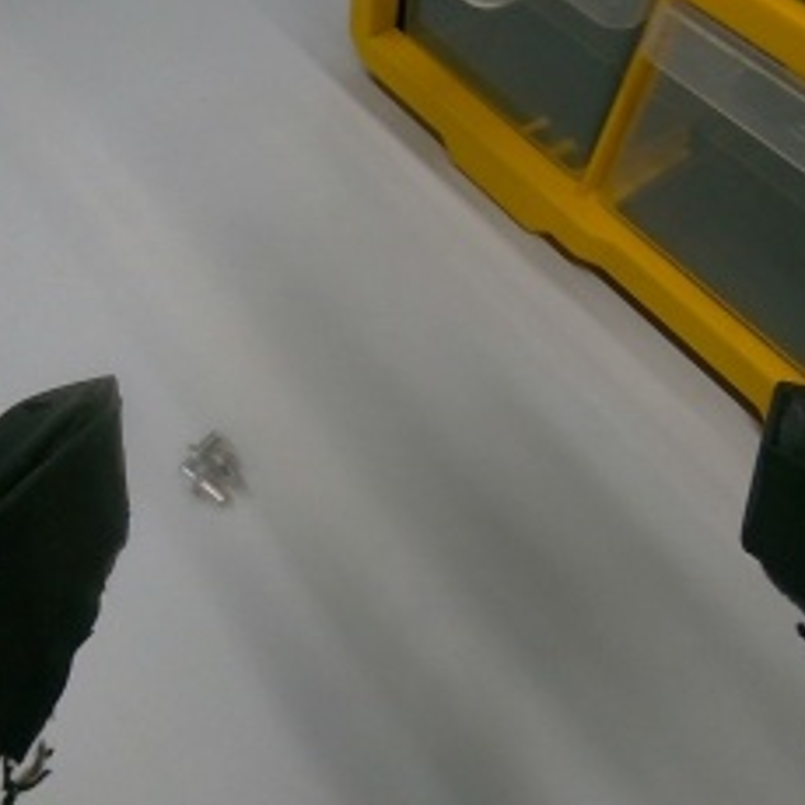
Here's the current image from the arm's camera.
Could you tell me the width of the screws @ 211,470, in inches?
0.7 inches
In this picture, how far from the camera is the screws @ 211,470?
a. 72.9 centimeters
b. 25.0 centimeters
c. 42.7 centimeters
b
